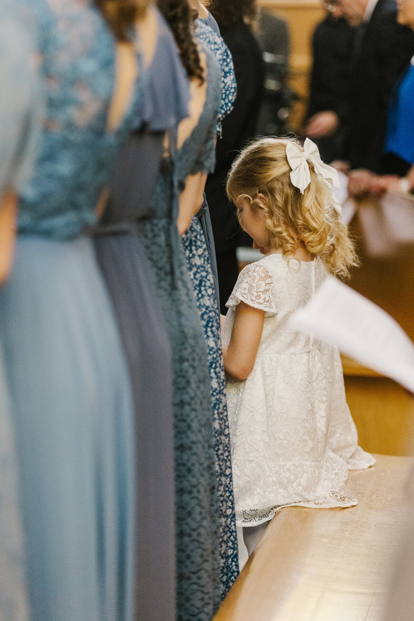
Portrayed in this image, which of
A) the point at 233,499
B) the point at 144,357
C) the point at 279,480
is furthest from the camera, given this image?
the point at 279,480

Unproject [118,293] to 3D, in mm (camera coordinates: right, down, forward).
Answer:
(-139, -27, 2158)

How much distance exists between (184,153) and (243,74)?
116 inches

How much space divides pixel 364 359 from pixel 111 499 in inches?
20.3

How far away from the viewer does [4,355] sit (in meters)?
1.87

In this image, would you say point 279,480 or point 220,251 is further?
point 220,251

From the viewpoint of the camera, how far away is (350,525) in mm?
3582

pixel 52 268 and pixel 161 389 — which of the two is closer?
pixel 52 268

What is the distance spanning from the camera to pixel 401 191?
746cm

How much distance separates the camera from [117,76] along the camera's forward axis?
1.88m

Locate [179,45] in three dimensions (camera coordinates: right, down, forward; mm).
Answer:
(-46, -440, 2285)

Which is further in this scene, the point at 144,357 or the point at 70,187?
the point at 144,357

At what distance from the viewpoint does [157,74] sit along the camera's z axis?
204cm

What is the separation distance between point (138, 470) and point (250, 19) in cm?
333

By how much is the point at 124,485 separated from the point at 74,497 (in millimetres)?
179

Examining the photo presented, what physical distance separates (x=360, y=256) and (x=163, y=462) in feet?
16.3

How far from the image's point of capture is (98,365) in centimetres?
199

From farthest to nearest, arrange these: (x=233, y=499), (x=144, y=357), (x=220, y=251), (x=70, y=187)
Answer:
(x=220, y=251), (x=233, y=499), (x=144, y=357), (x=70, y=187)

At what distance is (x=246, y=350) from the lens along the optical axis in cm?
354

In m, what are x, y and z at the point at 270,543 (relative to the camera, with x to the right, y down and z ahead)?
(0.16, 0.57, 3.38)

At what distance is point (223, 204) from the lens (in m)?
4.84

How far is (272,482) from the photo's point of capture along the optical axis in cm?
369

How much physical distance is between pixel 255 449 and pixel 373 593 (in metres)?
0.69
